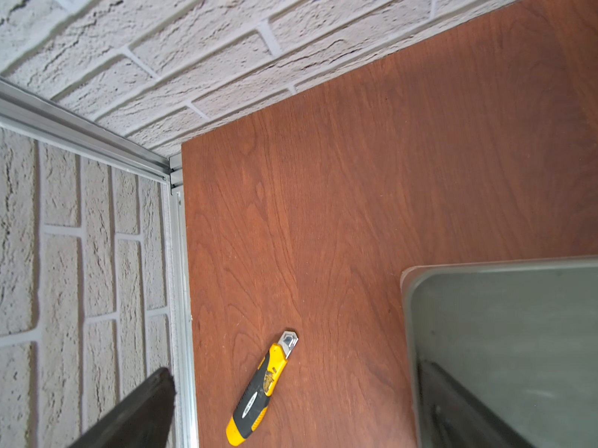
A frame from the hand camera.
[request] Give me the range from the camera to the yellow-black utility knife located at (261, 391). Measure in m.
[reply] 0.324 m
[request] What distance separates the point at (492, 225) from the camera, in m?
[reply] 0.273 m
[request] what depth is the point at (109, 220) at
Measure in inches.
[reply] 15.7 in
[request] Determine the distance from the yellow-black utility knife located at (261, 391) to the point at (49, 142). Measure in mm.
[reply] 420 mm
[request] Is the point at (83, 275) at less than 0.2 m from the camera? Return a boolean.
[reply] false
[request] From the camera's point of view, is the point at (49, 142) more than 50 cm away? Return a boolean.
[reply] false
